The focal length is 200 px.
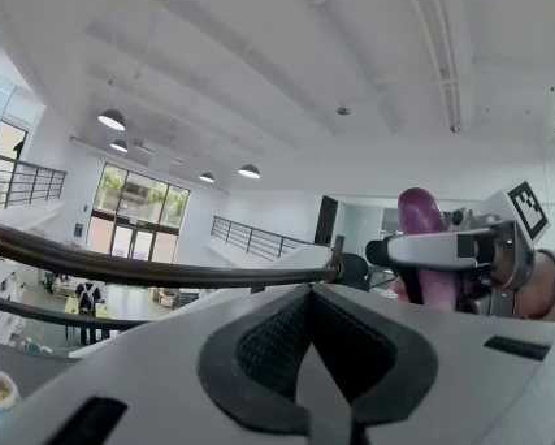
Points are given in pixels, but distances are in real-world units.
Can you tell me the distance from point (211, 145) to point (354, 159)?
4577 millimetres

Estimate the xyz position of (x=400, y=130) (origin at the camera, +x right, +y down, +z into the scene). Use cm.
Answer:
(247.3, -180.4, 315.9)

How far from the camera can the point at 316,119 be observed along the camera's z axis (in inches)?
146.42

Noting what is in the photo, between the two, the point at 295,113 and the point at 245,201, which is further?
the point at 245,201

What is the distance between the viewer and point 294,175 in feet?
17.286

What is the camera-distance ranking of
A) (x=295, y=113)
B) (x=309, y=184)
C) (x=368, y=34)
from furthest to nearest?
(x=309, y=184) > (x=295, y=113) > (x=368, y=34)

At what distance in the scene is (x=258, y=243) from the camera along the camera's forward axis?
6136 millimetres

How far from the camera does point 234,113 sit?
4220 mm

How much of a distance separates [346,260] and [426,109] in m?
3.202

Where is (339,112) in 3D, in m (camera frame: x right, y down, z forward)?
(0.805, -1.452, 2.235)

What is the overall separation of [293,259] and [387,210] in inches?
131.11

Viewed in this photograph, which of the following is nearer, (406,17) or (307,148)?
(406,17)

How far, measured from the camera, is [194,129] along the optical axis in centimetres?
527.2

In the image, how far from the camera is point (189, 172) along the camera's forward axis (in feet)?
22.650

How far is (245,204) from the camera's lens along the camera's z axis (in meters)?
7.013

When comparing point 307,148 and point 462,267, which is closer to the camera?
point 462,267

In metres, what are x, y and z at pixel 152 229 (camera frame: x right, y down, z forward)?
(-4.881, 0.406, 7.303)

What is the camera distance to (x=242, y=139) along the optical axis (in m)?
5.565

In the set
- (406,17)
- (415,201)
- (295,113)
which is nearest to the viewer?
(415,201)

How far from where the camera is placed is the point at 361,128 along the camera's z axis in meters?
3.691

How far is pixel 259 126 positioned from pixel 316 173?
1.863 m

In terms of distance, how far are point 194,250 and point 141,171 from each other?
141.30 inches

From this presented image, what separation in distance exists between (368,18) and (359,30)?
214 mm
